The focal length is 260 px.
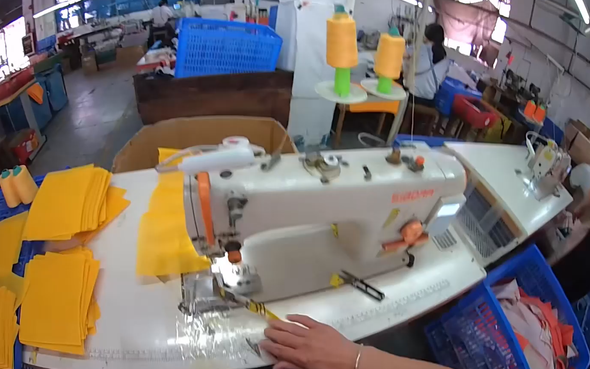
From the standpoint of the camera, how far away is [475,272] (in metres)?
0.51

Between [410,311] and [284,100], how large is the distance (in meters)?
1.42

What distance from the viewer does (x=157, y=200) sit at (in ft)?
1.78

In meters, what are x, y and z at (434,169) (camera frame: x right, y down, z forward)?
(0.250, -0.028, 0.424)

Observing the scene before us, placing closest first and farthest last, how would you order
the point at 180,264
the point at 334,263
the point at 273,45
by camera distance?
the point at 180,264 < the point at 334,263 < the point at 273,45

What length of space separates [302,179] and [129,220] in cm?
42.4

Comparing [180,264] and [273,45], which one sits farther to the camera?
[273,45]

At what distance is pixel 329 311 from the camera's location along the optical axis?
42.7 cm

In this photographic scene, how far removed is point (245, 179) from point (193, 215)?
0.265 ft

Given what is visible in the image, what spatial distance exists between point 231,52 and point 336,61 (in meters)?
1.00

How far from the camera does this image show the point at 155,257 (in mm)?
448

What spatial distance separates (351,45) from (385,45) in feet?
0.37

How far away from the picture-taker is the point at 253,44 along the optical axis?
1317 mm

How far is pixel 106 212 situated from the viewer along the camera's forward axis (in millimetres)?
490

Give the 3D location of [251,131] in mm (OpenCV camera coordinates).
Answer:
(-184, -227, 1101)

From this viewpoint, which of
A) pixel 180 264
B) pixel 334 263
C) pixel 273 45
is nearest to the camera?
pixel 180 264

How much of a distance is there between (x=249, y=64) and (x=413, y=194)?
1308 mm

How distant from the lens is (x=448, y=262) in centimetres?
53.6

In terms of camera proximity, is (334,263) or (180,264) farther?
(334,263)

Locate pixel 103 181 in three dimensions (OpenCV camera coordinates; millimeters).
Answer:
(-469, -13, 524)

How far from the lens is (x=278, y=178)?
34.1 centimetres

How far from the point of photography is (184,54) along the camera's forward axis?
4.019ft

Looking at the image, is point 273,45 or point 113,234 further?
point 273,45
